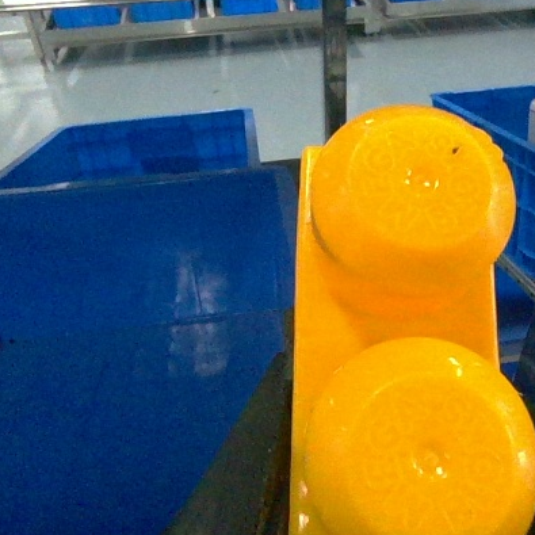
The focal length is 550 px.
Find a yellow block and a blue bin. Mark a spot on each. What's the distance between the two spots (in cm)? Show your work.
Yellow block: at (417, 453), depth ≈ 6.4 cm
Blue bin: at (216, 138), depth ≈ 94.8 cm
Offset in the image plane ≈ 30.0 cm
Depth offset = 94.8 - 6.4 = 88.4 cm
Distance = sqrt(offset in the image plane^2 + depth offset^2) = sqrt(30.0^2 + 88.4^2) = 93.4 cm
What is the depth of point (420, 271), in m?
0.068
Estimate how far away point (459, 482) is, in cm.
6.1
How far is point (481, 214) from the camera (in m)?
0.066
